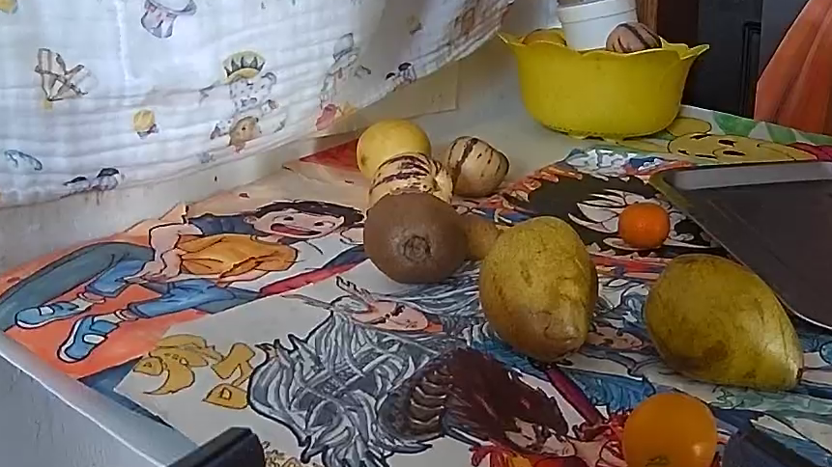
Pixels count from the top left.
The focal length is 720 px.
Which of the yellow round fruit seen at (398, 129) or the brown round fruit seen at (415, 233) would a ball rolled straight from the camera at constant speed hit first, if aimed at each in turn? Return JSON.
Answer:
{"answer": "the brown round fruit"}
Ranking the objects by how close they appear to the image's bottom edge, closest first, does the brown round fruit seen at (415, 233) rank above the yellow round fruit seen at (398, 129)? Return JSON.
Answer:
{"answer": "yes"}
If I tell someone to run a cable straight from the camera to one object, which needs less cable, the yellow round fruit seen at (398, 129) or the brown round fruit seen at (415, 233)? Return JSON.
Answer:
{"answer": "the brown round fruit"}
